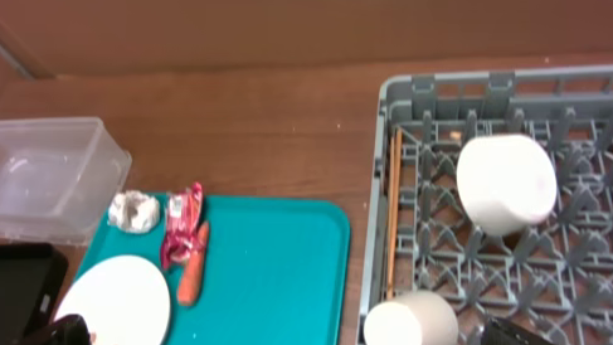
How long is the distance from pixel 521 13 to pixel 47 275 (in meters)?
0.81

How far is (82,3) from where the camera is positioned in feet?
2.46

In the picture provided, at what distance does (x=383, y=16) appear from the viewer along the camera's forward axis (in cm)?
66.7

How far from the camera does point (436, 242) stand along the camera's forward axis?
1.709ft

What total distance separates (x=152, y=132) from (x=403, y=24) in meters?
0.49

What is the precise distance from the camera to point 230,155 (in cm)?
69.4

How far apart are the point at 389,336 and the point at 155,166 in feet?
1.68

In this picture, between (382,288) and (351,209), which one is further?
(351,209)

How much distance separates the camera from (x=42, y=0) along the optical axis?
76.1 cm

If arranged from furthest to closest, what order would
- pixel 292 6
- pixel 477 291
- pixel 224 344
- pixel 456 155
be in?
pixel 292 6 → pixel 456 155 → pixel 224 344 → pixel 477 291

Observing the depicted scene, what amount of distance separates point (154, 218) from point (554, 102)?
58.5 cm

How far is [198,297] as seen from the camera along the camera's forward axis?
0.56 meters

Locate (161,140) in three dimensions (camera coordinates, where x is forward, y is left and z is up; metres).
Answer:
(0.751, 0.271, 0.060)

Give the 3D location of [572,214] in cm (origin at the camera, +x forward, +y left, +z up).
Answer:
(49.0, -31.0, -5.0)

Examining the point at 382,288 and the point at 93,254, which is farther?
the point at 93,254

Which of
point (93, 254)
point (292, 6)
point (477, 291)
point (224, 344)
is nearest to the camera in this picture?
point (477, 291)

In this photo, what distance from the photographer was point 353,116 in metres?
0.69

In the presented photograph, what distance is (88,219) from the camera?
0.63 meters

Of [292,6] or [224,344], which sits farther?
[292,6]

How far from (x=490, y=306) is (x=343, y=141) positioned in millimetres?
317

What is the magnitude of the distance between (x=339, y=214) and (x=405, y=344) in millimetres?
230

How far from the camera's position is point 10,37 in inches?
34.20

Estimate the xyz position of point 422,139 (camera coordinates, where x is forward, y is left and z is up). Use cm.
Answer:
(60.4, -16.7, 4.8)
